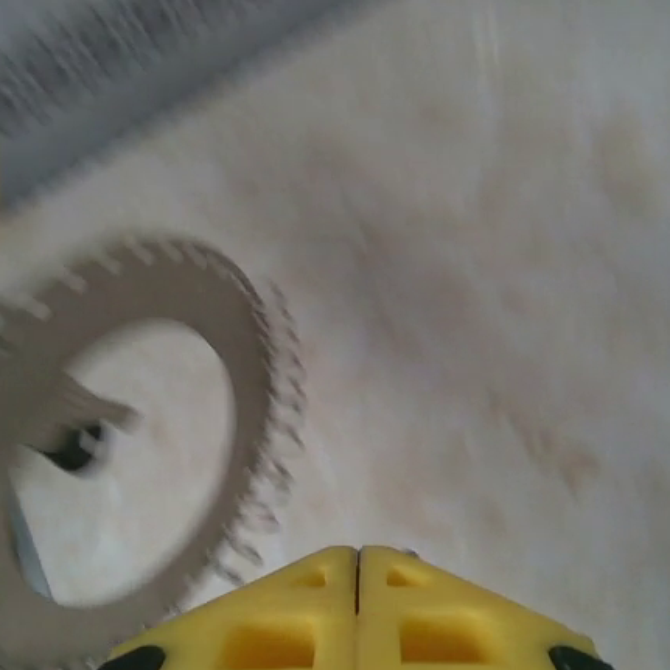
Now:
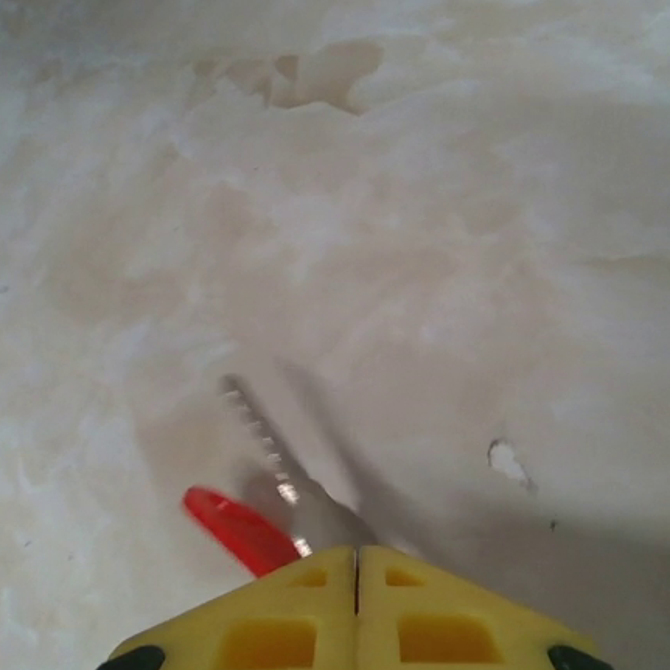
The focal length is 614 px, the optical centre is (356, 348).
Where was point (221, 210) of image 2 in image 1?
[489, 514]
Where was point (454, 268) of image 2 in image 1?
[604, 628]
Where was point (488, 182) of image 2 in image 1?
[633, 591]
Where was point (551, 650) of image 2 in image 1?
on the gripper
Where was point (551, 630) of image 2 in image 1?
on the gripper
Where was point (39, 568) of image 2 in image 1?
hidden
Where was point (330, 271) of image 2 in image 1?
[542, 591]
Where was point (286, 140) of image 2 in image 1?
[535, 493]
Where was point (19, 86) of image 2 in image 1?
[363, 321]
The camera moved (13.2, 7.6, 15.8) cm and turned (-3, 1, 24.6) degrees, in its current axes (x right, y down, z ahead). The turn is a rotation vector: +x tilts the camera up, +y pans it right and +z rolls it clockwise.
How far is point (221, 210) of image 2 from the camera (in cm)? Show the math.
Match in image 1: (489, 514)
Lens distortion: small
Without the rotation = (489, 514) rotated by (3, -1, -24.6) degrees = (526, 413)
Shift in x = 526 − 221 = 305 px
Pixels from centre = 526 − 356 = 170 px
Depth = (focal length × move right − pixels from centre × move ahead) ÷ shift = (614 × 13.2 − 170 × 15.8) ÷ 305 = (8104.8 − 2686) ÷ 305 = 5418.8 ÷ 305 = 17.8 cm
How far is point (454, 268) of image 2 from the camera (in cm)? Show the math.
Match in image 1: (604, 628)
Lens distortion: small
Without the rotation = (604, 628) rotated by (3, -1, -24.6) degrees = (673, 467)
Shift in x = 673 − 454 = 219 px
Pixels from centre = 673 − 356 = 317 px
Depth = (focal length × move right − pixels from centre × move ahead) ÷ shift = (614 × 13.2 − 317 × 15.8) ÷ 219 = (8104.8 − 5008.6) ÷ 219 = 3096.2 ÷ 219 = 14.1 cm
